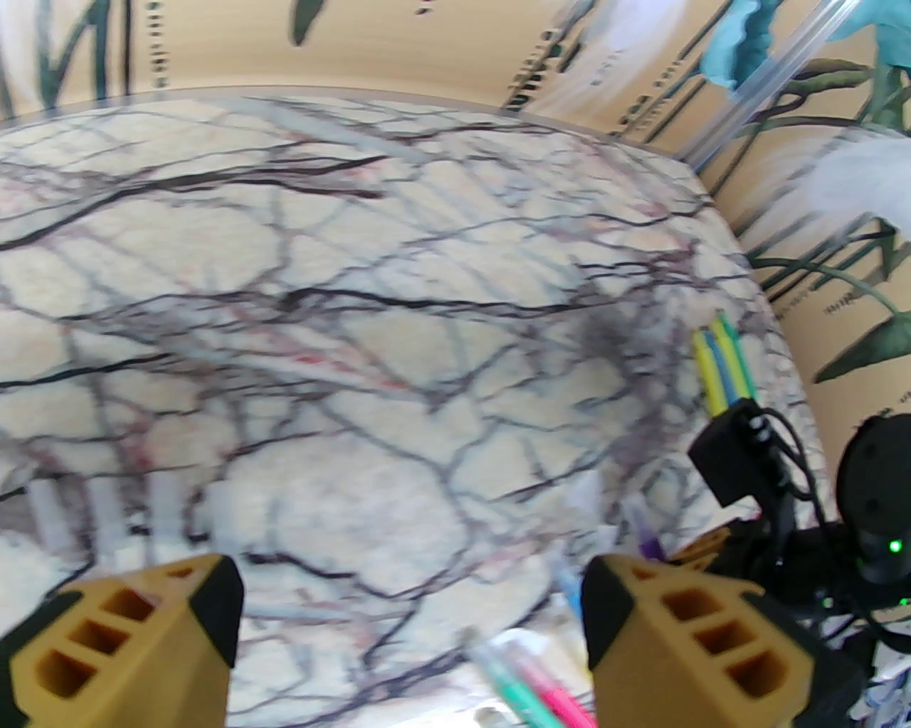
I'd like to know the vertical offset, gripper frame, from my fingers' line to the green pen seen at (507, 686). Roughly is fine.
Move 18 cm down.
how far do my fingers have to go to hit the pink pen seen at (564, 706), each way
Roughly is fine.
The fingertips need to go 10 cm to the right, 20 cm down and 2 cm forward.
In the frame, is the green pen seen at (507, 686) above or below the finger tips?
In the frame, the green pen seen at (507, 686) is below the finger tips.
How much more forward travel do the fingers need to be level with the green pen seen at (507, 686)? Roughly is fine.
4 cm from the fingertips.
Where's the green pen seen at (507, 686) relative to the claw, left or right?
It's right for the green pen seen at (507, 686).
